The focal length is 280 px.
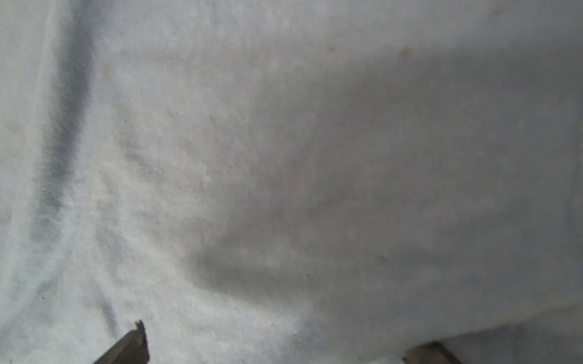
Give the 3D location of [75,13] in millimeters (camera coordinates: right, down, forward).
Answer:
(-88, -64, 108)

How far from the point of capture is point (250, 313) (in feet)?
0.37

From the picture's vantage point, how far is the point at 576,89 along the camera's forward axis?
7.8cm

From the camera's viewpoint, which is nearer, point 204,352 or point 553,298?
point 553,298

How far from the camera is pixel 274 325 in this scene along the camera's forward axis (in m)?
0.11

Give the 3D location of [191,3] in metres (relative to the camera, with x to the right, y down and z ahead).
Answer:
(-0.035, -0.059, 0.096)

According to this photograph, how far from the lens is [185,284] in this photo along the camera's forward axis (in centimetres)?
11.8

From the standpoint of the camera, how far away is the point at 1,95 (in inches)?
4.93

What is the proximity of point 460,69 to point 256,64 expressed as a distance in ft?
0.20

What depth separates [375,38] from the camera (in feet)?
0.28

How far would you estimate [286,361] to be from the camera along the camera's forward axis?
0.11 m

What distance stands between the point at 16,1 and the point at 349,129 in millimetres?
153

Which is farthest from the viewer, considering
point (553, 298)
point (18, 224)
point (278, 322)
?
point (18, 224)

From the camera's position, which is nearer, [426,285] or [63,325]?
[426,285]

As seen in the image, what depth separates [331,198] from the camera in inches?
3.82

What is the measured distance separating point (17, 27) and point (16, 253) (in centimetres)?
10.7

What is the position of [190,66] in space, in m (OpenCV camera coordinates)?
(-0.037, -0.040, 0.100)

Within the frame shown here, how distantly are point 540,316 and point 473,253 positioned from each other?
0.082ft

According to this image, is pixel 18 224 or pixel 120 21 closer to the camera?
pixel 120 21

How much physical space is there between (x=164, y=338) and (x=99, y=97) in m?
0.10

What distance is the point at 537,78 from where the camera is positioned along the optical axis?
7.9 cm

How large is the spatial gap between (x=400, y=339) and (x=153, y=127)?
11.8 centimetres

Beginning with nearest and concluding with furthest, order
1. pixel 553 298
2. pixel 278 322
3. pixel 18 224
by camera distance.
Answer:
1. pixel 553 298
2. pixel 278 322
3. pixel 18 224
